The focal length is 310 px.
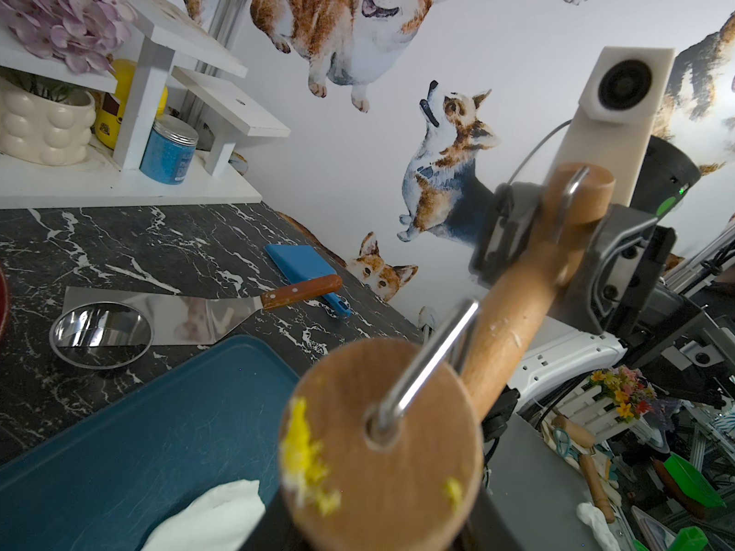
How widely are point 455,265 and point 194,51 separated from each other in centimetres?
56.7

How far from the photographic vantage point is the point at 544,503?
0.532m

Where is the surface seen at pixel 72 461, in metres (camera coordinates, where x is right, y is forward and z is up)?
(-0.218, 0.245, -0.130)

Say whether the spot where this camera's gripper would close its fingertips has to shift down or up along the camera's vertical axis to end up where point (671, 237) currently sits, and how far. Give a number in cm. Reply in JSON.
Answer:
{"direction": "up", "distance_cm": 7.1}

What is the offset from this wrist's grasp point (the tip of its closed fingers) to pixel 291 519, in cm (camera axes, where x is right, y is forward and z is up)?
(-1.9, -3.8, 0.7)

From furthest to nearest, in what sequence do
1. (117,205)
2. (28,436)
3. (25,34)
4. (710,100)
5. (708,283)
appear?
(708,283)
(710,100)
(117,205)
(25,34)
(28,436)

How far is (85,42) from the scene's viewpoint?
0.303 m

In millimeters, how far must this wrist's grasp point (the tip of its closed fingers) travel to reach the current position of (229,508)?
248

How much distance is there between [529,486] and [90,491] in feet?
2.004

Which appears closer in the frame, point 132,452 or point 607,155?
point 607,155

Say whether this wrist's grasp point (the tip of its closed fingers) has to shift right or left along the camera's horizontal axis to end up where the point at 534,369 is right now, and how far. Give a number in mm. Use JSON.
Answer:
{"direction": "right", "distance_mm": 228}

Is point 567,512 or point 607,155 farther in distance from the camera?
point 567,512

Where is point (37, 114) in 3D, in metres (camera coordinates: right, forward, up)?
(-0.378, 0.372, 0.174)

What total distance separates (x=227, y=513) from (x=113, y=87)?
426 mm

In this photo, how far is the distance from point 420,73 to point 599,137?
20.01 inches

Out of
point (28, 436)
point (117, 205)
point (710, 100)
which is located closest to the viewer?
point (28, 436)

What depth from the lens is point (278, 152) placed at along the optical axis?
0.728 metres

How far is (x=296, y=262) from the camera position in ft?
1.902

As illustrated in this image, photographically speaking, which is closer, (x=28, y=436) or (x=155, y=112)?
(x=28, y=436)

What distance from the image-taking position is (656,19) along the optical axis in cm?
47.5

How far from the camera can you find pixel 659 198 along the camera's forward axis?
234 millimetres

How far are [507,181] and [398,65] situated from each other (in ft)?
1.014

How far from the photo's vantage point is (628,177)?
0.184 m

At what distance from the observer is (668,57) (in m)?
0.155

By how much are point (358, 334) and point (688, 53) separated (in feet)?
2.353

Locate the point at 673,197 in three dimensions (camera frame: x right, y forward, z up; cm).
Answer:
(25.1, 23.6, 6.0)

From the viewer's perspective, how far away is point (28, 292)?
312 millimetres
